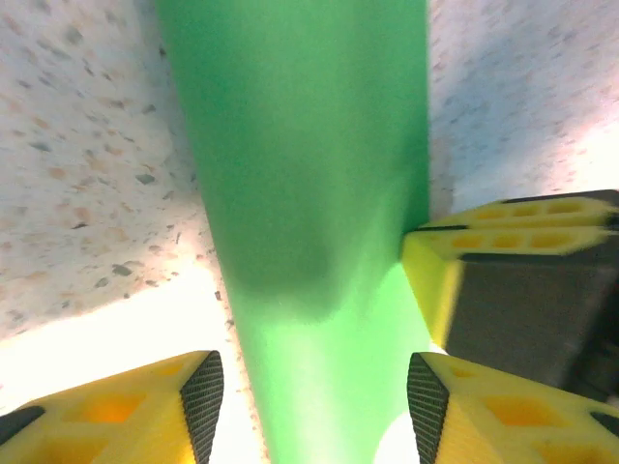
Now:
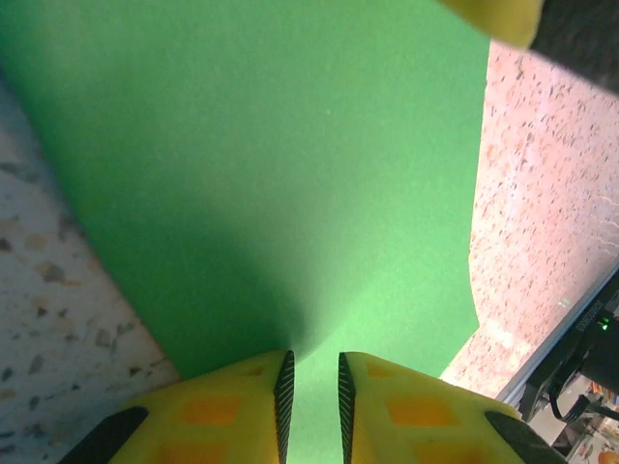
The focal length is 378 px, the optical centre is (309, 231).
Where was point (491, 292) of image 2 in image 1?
hidden
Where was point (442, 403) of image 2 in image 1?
on the gripper
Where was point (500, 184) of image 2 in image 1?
hidden
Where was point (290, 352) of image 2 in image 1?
on the gripper
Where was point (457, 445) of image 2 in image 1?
on the gripper
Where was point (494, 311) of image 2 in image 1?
hidden
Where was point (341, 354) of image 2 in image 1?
on the gripper
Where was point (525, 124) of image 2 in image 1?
hidden
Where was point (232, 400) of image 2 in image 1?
on the gripper
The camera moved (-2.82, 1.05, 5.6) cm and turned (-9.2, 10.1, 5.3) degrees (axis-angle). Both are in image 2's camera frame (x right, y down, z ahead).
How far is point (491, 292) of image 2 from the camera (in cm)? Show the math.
Same point in image 1: hidden, so can't triangulate
Depth by eye ≈ 16.8 cm
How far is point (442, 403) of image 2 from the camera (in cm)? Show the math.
Same point in image 1: it moves with the camera, so can't triangulate
Depth by eye ≈ 6.5 cm
